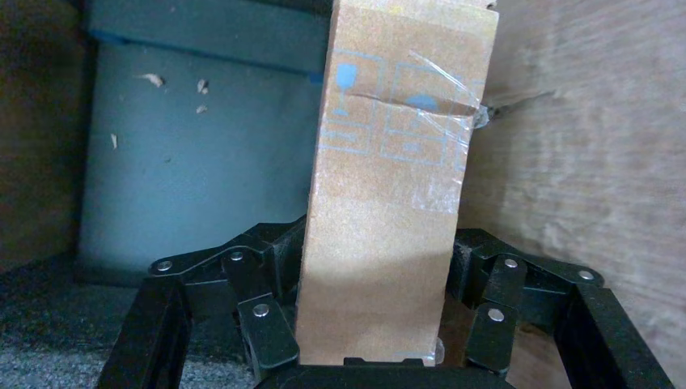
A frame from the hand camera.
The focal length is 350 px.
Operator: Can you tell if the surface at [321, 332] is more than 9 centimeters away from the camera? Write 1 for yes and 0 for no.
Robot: 1
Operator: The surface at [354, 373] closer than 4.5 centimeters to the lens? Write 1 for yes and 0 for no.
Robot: 0
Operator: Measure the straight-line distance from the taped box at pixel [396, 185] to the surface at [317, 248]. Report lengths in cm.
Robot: Going straight from the taped box at pixel [396, 185] to the surface at [317, 248] covers 3.4 centimeters.
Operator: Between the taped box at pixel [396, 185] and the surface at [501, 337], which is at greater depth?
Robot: Depth comparison of the taped box at pixel [396, 185] and the surface at [501, 337]: the farther is the taped box at pixel [396, 185].
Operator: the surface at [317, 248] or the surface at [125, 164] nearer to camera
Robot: Between the surface at [317, 248] and the surface at [125, 164], the one that comes first in depth is the surface at [317, 248].
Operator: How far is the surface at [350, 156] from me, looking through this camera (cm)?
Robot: The estimated depth of the surface at [350, 156] from the camera is 11.6 centimeters.
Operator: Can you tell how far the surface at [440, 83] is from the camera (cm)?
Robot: Judging by eye, the surface at [440, 83] is 11.5 centimeters from the camera.
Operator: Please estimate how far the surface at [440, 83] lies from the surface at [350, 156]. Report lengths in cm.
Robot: Taking depth into account, the surface at [440, 83] and the surface at [350, 156] are 3.8 centimeters apart.
